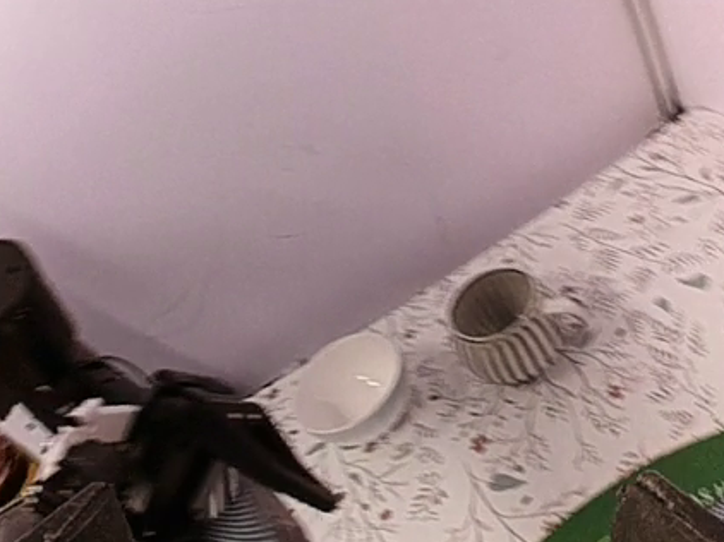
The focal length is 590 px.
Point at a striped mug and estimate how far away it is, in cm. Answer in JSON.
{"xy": [496, 342], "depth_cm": 46.6}
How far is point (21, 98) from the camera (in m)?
0.551
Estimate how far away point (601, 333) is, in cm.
49.9
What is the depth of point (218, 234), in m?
0.670
